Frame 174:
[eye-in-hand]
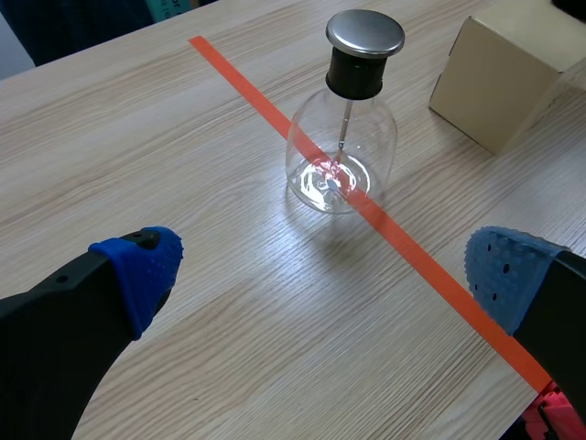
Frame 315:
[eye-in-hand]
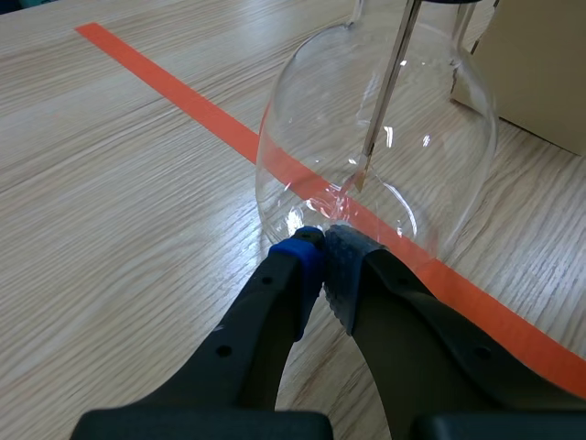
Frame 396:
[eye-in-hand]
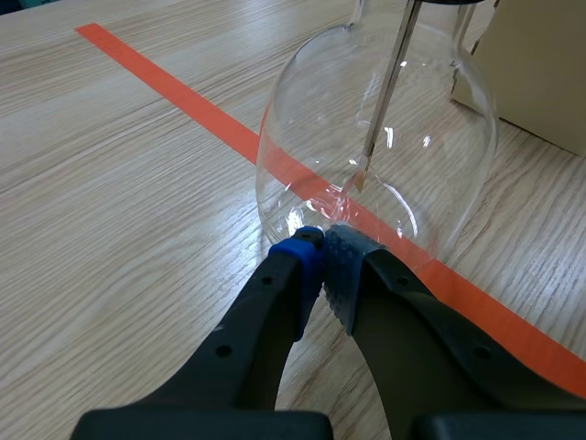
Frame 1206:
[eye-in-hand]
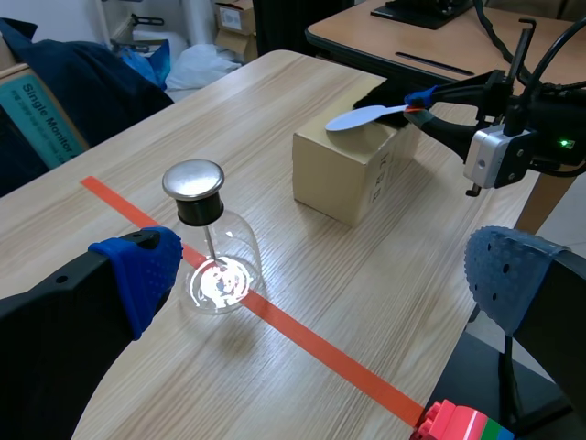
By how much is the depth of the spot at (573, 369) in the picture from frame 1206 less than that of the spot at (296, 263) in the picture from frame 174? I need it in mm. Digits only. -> 233
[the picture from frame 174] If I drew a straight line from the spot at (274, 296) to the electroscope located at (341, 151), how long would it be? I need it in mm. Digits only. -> 127
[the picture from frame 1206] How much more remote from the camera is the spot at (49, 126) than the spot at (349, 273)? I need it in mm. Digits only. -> 170
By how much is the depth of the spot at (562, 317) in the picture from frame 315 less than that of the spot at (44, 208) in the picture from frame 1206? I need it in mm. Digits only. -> 322
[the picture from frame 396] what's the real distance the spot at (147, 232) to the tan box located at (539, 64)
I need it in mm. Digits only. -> 253
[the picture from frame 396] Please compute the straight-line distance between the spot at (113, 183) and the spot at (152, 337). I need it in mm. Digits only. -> 95
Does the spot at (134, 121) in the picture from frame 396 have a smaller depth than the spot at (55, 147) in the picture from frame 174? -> Yes
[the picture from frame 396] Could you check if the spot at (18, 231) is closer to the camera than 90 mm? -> No
